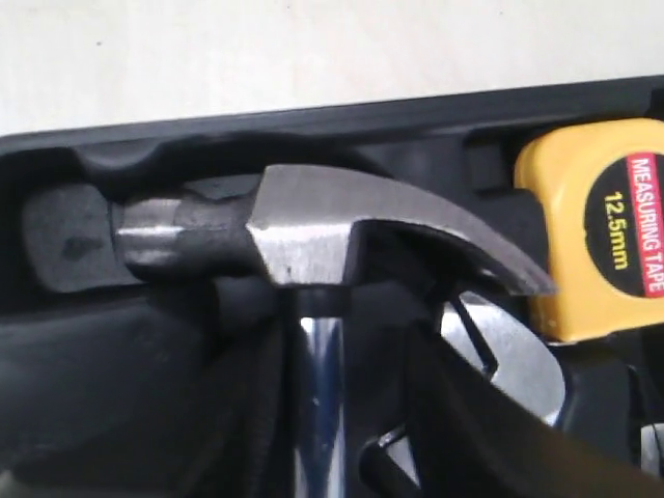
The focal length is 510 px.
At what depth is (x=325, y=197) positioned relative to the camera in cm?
10.0

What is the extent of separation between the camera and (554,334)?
0.483 feet

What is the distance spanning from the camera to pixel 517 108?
14.4cm

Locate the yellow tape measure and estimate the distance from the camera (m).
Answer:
(597, 228), 0.145 m

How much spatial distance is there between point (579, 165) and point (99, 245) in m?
0.136

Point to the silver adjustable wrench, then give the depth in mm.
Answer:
[508,362], 137 mm

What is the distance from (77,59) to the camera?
5.58 inches

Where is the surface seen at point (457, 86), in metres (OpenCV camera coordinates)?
(0.040, -0.045, 0.163)

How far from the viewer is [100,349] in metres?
0.118

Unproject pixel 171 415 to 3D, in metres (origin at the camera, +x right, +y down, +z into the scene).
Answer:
(-0.023, 0.027, 0.073)

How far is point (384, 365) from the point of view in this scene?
136mm

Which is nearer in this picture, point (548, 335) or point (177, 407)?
point (177, 407)

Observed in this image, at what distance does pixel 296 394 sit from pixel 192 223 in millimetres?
42

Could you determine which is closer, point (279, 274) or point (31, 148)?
point (279, 274)

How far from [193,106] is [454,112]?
7.3 cm

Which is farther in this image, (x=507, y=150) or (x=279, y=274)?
(x=507, y=150)

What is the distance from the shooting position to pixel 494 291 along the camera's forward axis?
14.7 cm

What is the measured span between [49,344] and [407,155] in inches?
3.87

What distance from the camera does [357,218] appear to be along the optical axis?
9.9cm
